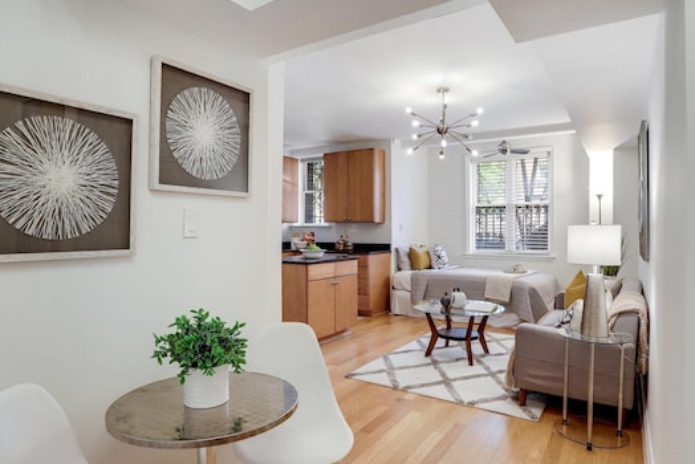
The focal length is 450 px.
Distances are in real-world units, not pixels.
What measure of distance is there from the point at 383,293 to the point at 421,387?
2.95 metres

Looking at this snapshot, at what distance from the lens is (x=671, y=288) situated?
1.55 meters

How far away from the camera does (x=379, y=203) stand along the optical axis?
21.5 ft

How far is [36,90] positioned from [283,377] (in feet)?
4.70

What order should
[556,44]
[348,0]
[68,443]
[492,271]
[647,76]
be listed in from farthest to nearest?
[492,271] → [647,76] → [556,44] → [348,0] → [68,443]

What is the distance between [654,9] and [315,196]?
6090 millimetres

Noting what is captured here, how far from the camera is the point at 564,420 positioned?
2.86 metres

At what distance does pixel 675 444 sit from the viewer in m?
1.35

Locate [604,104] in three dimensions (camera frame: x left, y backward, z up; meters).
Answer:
(-1.93, -3.40, 0.96)

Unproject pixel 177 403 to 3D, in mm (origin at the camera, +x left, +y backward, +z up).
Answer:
(558, -1448, -562)

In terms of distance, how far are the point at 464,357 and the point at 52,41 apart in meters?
3.97

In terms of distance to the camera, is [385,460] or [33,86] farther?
[385,460]

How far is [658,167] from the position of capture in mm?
2080

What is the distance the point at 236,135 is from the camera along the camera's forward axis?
210cm

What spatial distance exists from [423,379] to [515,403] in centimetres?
76

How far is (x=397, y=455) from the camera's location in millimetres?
2485

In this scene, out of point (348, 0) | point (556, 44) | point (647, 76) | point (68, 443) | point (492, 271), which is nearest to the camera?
point (68, 443)

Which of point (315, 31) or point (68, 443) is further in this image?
point (315, 31)

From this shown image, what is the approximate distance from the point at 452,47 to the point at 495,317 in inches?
138

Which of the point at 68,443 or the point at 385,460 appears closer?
the point at 68,443

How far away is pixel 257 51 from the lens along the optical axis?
2116mm

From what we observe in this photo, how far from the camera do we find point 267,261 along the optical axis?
230 centimetres

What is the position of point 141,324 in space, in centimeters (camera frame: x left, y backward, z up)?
(80, -172, -36)
